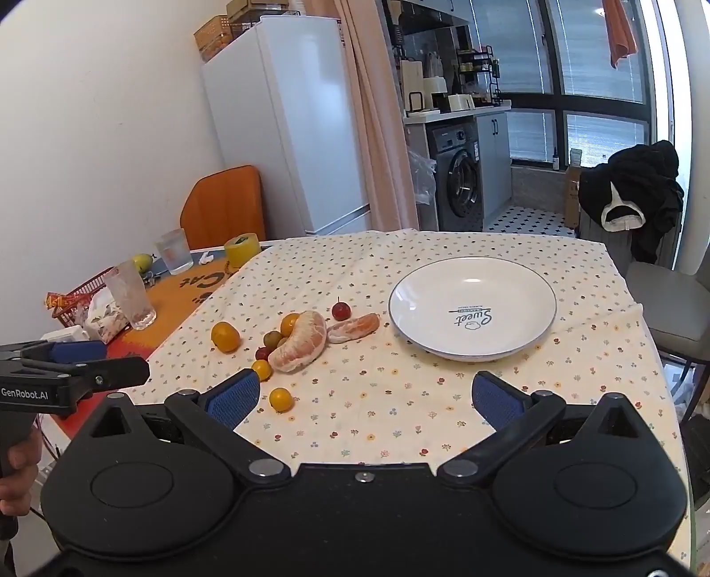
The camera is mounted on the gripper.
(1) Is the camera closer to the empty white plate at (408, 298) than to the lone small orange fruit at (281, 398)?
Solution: no
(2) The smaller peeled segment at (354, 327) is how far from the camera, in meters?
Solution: The smaller peeled segment at (354, 327) sits about 0.410 meters away.
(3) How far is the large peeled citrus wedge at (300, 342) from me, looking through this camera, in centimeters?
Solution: 39.0 centimeters, roughly.
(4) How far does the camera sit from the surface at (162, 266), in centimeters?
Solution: Its depth is about 83.4 centimeters.
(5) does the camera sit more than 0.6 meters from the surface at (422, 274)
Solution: no
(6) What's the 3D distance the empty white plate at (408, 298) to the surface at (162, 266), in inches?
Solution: They're about 30.2 inches apart.
